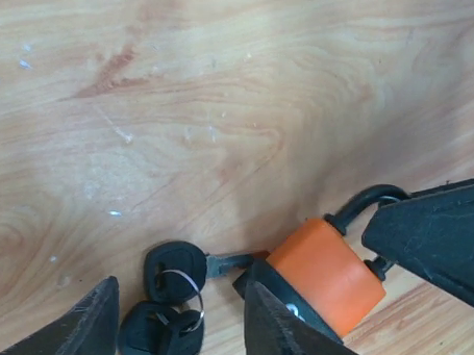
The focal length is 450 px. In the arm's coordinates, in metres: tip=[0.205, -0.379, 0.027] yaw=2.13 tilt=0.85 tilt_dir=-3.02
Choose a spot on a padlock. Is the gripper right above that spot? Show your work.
Padlock: pixel (315, 274)
Going straight down, the gripper lands at: (169, 285)
Offset right in the image ~ 0.050 m
Offset up in the image ~ 0.004 m
Image right, in the arm's axes = (cos(yaw), sin(yaw)) = (cos(2.13), sin(2.13)) = (-0.531, 0.848)
Image up, in the arm's axes = (-sin(yaw), cos(yaw)) = (-0.848, -0.531)
Move = offset right * image right + offset up * image up = 0.050 * (-0.531, 0.848) + 0.004 * (-0.848, -0.531) = (-0.030, 0.040) m
New position = tip + move = (0.205, -0.379) + (-0.030, 0.040) = (0.175, -0.339) m
Distance to move = sqrt((-0.030)**2 + 0.040**2) = 0.050 m
Lined up (within 0.02 m)? 0.050 >= 0.02, so no
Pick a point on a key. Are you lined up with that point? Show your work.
Key: pixel (140, 336)
Going straight down, the gripper lands at: (169, 285)
Offset right in the image ~ -0.010 m
Offset up in the image ~ -0.017 m
Image right, in the arm's axes = (cos(yaw), sin(yaw)) = (cos(2.13), sin(2.13)) = (-0.531, 0.848)
Image up, in the arm's axes = (-sin(yaw), cos(yaw)) = (-0.848, -0.531)
Move = offset right * image right + offset up * image up = -0.010 * (-0.531, 0.848) + (-0.017) * (-0.848, -0.531) = (0.020, 0.001) m
New position = tip + move = (0.205, -0.379) + (0.020, 0.001) = (0.225, -0.378) m
Distance to move = sqrt(0.020**2 + 0.001**2) = 0.02002 m
Lined up (within 0.02 m)? 0.02002 >= 0.02, so no
